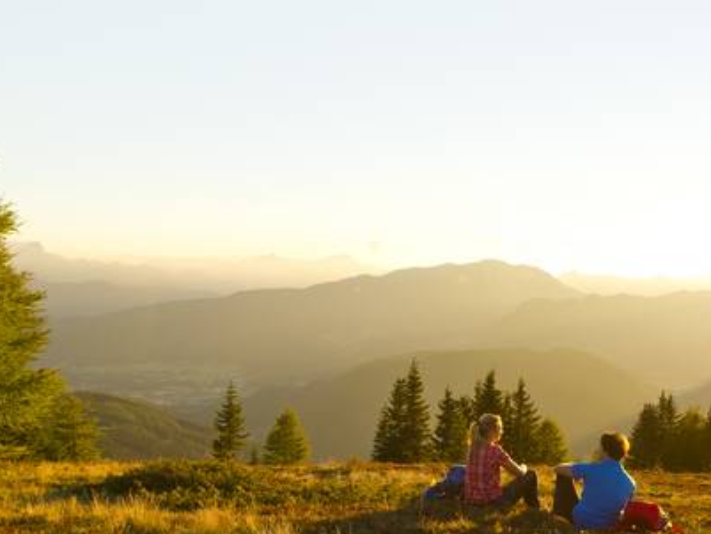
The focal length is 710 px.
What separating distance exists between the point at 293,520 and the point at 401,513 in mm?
2033

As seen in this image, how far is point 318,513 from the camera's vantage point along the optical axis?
12.6 metres

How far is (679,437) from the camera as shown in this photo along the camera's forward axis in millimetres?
62897

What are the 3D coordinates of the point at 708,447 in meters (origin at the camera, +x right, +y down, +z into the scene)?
(31.21, 15.99, 60.07)

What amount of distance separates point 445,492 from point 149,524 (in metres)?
5.29

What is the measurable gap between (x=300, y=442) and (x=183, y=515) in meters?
54.8

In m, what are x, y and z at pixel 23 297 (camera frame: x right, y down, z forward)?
(-9.62, 0.92, 21.60)

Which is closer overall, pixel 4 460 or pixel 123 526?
pixel 123 526

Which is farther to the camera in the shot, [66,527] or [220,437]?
[220,437]

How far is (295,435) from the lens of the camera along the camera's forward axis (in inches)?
2558

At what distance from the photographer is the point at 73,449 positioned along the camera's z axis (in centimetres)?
4284

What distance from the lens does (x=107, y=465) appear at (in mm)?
20519

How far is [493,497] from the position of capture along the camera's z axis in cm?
1239

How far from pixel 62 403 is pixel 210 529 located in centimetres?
3072

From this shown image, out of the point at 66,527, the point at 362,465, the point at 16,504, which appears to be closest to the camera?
the point at 66,527

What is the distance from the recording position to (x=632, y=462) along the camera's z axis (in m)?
62.2

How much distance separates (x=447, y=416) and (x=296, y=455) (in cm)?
1413

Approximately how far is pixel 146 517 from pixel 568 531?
21.2ft

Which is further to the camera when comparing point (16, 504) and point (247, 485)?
point (247, 485)

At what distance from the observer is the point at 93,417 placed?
5223 centimetres

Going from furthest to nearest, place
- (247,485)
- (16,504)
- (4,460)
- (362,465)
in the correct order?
(362,465)
(4,460)
(247,485)
(16,504)

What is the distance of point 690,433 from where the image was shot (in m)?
62.6

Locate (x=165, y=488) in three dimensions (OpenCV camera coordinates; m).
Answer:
(-3.81, 4.53, 14.67)
